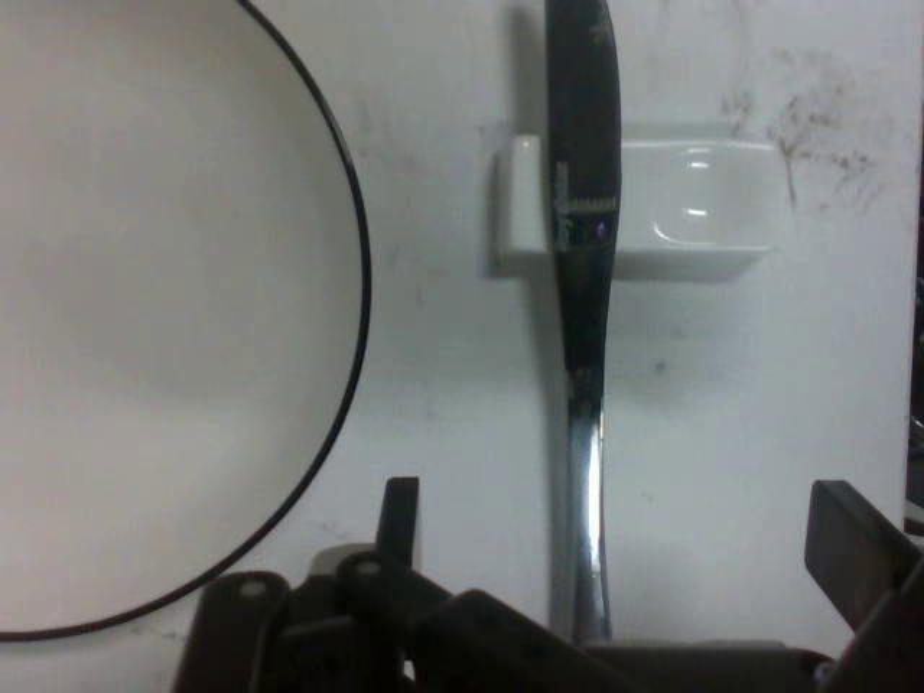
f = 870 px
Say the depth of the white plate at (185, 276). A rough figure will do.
238 mm

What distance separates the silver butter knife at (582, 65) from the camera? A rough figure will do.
221 mm

